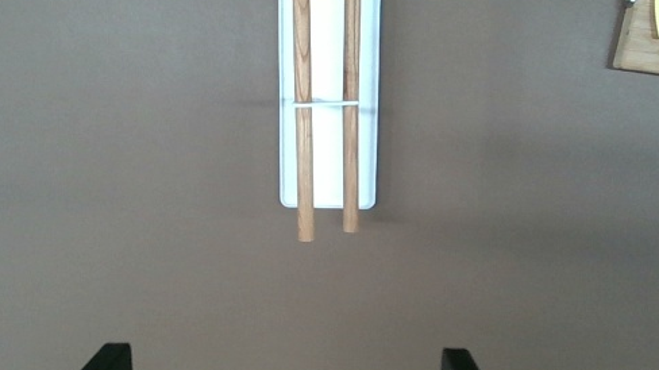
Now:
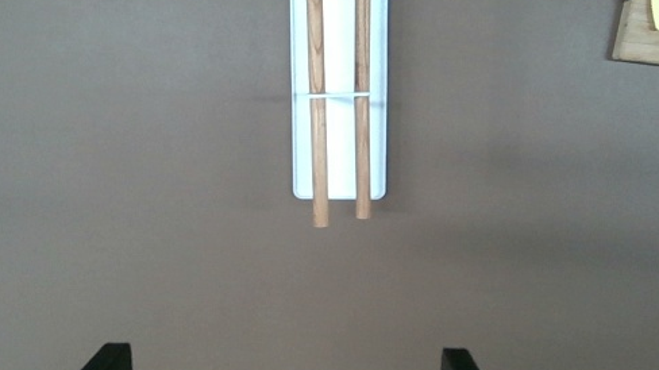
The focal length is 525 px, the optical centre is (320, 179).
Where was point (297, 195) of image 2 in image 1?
[284, 203]
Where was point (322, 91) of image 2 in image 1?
[308, 100]
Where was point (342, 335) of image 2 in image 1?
[329, 347]
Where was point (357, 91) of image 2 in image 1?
[345, 99]
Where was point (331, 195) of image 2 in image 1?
[318, 205]
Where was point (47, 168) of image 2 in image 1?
[27, 171]
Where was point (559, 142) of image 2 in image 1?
[556, 153]
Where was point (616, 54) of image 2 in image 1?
[617, 63]
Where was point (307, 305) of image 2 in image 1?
[293, 316]
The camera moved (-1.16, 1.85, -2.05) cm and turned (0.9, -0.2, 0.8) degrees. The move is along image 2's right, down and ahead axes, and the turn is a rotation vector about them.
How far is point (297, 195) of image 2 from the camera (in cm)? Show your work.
In image 1: (284, 203)
Lens distortion: small
Corrected for the turn = (284, 203) rotated by (-0.9, 0.2, -0.8) degrees = (286, 212)
Parallax in y = 212 - 195 = 17 px
Pixels from centre = 212 - 179 = 33 px
Depth = (focal length * move down - pixels from centre * move ahead) / parallax = (525 * 1.85 - 33 * (-2.05)) / 17 = (971.25 - (-67.65)) / 17 = 1038.9 / 17 = 61.1 cm
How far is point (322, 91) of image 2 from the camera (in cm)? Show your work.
In image 1: (308, 100)
Lens distortion: small
Corrected for the turn = (308, 100) rotated by (-0.9, 0.2, -0.8) degrees = (309, 109)
Parallax in y = 109 - 91 = 18 px
Pixels from centre = 109 - 179 = -70 px
Depth = (focal length * move down - pixels from centre * move ahead) / parallax = (525 * 1.85 - (-70) * (-2.05)) / 18 = (971.25 - 143.5) / 18 = 827.75 / 18 = 46.0 cm
